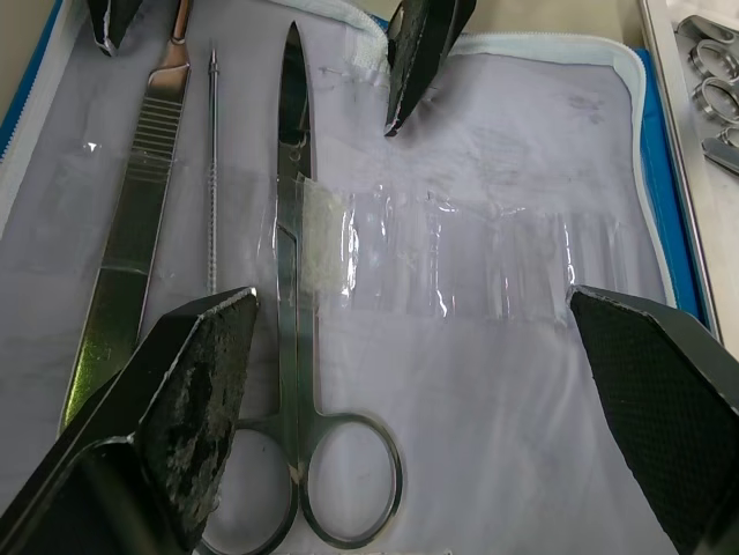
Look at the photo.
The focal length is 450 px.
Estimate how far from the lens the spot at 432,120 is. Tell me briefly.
Roughly 13.4 cm.
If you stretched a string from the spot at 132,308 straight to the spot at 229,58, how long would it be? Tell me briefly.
Somewhere around 7.4 cm.
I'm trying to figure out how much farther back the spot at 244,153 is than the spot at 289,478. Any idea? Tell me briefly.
About 2.3 cm.
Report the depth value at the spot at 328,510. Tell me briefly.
That's 9.1 cm.
